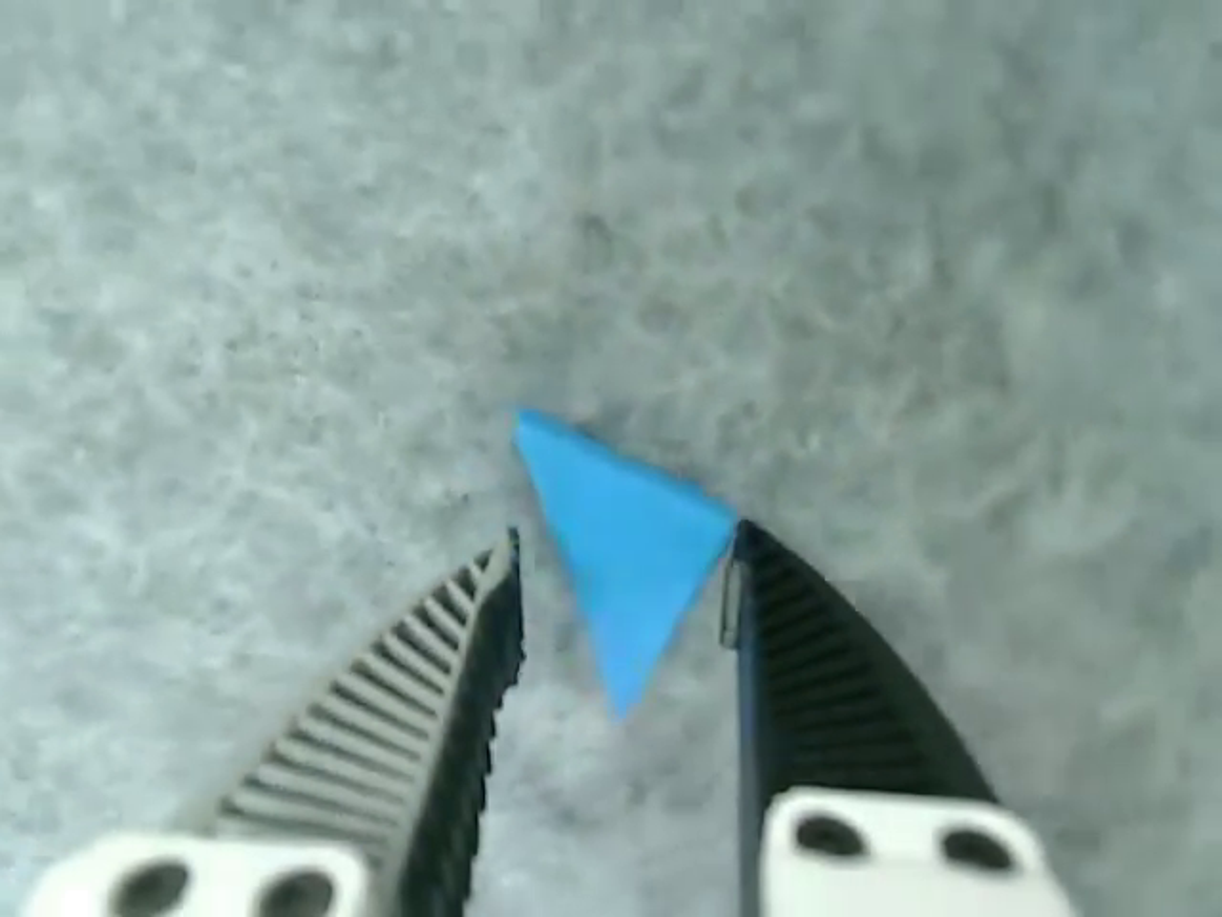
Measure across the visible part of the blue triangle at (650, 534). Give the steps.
Actual size ≈ 2.4 cm
Opposite edges: (566, 565), (729, 506)
Size in the image = √((729 - 566)² + (565 - 506)²) = 173 px
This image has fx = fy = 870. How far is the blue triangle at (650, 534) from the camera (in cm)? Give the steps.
Depth = focal length · actual size / size in the image = 870 · 2.4 / 173 = 12.1 cm
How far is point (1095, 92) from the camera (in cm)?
10.2
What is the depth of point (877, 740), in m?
0.087
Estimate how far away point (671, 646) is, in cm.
12.6
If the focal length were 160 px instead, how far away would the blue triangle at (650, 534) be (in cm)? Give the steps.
Depth = focal length · actual size / size in the image = 160 · 2.4 / 173 = 2.2 cm
